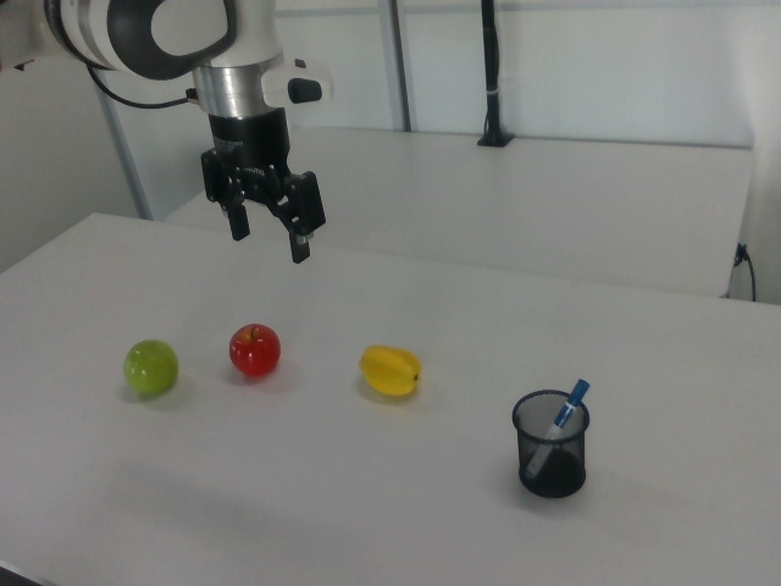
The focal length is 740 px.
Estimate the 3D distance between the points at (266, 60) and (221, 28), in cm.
6.6
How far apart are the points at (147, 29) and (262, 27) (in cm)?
12.4
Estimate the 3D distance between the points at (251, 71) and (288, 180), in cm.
11.5
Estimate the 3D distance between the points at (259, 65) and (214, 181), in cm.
17.4
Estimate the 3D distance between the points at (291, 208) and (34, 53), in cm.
27.0
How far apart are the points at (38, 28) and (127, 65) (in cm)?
10.8
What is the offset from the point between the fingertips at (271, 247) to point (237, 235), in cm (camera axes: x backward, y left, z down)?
-1.2, 4.1, -1.5
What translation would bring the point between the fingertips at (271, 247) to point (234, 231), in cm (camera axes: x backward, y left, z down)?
-0.7, 4.3, -1.8
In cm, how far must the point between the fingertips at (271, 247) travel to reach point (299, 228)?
7.1
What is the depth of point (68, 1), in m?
0.60
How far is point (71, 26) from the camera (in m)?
0.61
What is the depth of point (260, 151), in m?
0.73
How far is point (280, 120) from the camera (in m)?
0.73
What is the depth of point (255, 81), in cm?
68.2
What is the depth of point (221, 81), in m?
0.68
